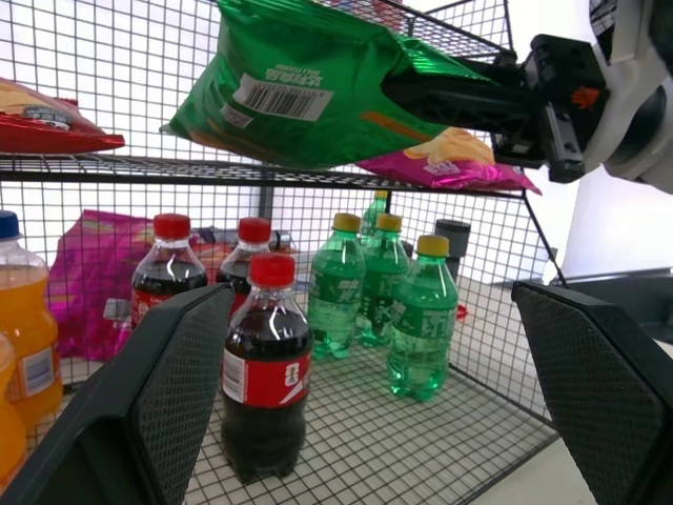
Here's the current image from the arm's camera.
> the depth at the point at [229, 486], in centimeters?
about 27.8 centimeters
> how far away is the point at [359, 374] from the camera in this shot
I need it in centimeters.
about 43.7 centimeters
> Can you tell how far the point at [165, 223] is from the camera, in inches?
about 12.8 inches
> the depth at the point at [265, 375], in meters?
about 0.260 meters
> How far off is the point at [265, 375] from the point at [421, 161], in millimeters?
about 202 millimeters
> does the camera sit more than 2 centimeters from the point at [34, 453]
yes
